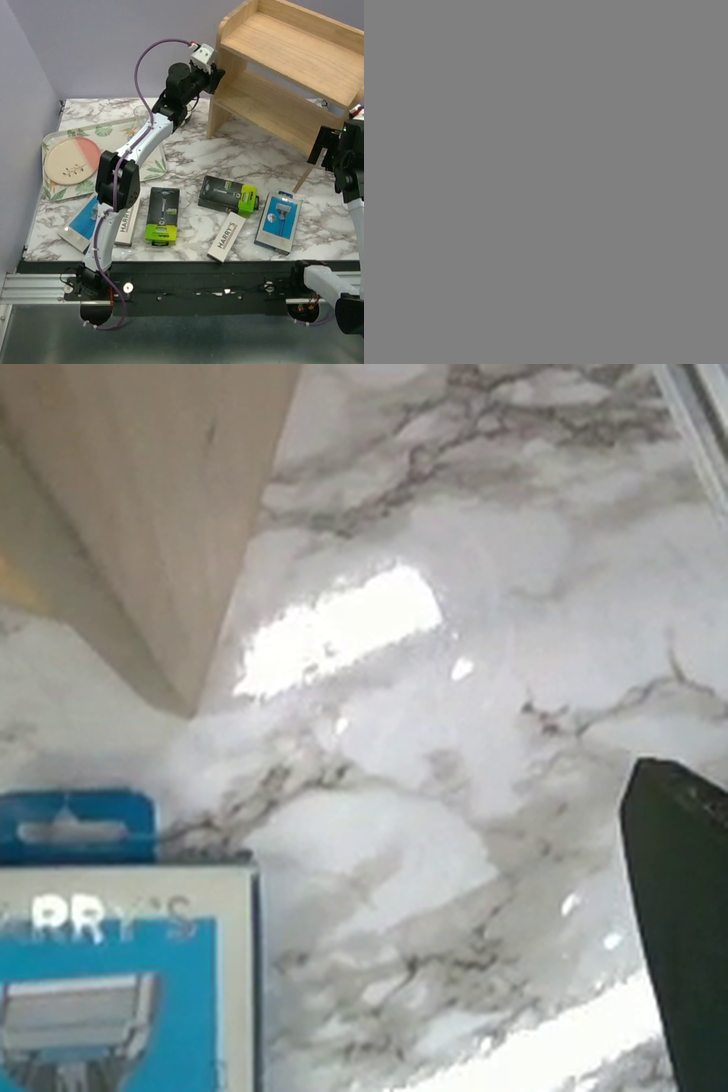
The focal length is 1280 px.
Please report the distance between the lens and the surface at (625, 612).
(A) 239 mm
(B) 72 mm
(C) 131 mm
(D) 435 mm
(D)
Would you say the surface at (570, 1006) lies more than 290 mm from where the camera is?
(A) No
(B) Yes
(B)
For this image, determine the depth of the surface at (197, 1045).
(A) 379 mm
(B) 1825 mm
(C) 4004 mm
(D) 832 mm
(A)
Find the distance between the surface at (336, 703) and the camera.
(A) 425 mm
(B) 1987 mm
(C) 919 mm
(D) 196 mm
(A)
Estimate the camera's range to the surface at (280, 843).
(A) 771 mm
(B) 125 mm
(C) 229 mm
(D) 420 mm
(D)
